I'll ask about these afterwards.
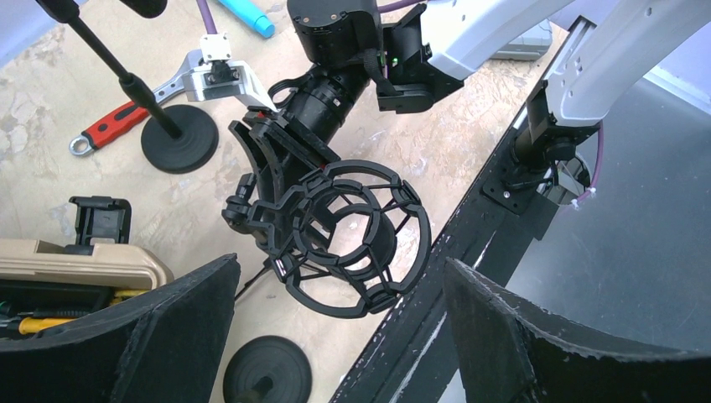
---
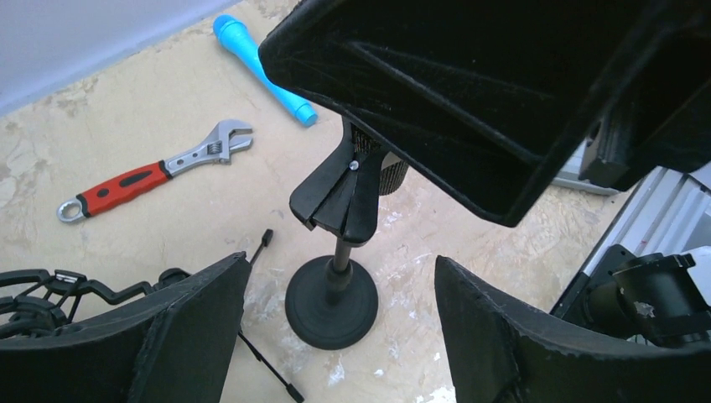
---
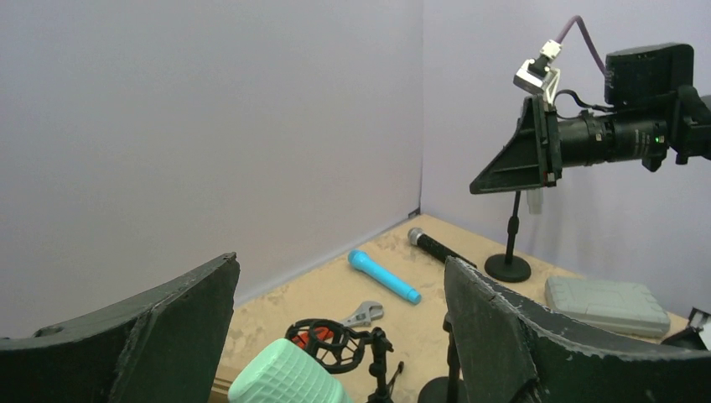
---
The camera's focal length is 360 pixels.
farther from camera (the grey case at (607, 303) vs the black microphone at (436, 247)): the black microphone
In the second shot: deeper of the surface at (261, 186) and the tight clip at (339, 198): the surface at (261, 186)
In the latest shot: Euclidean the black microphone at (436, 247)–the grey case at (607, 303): 40 cm
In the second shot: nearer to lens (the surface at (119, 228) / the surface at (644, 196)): the surface at (119, 228)
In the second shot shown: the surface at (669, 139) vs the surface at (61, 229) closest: the surface at (669, 139)
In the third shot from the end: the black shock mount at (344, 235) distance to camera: 52 cm
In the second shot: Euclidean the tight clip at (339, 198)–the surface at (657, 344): 37 cm
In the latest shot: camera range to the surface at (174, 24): 63 cm
